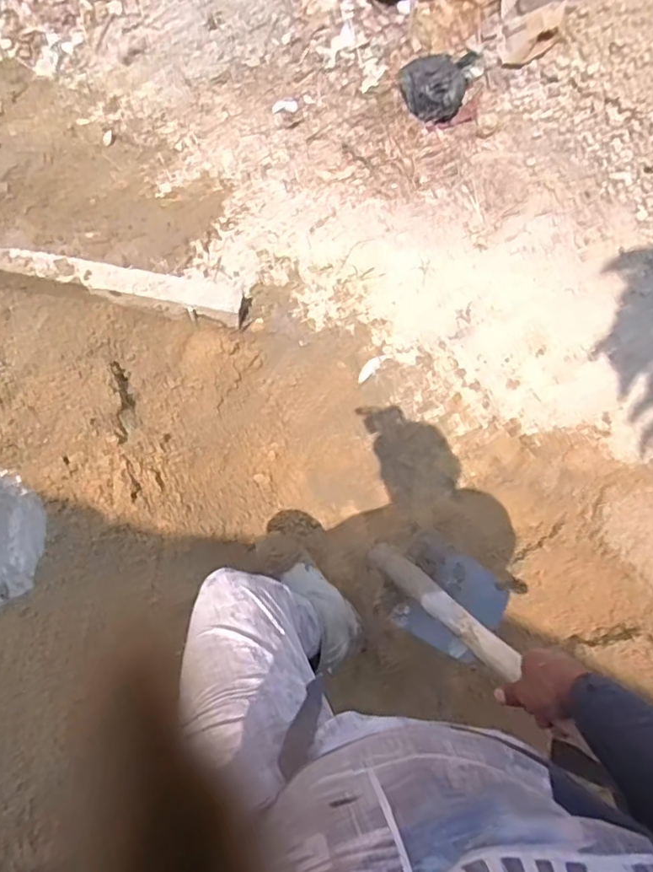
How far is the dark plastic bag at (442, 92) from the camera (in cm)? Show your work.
Edges: (396, 77), (473, 77)
Physical size ~ 21.8 cm
Apparent size = 473 - 396 = 77 px
Focal length ~ 590 px
Depth = focal length * physical size / apparent size = 590 * 21.8 / 77 = 167.0 cm
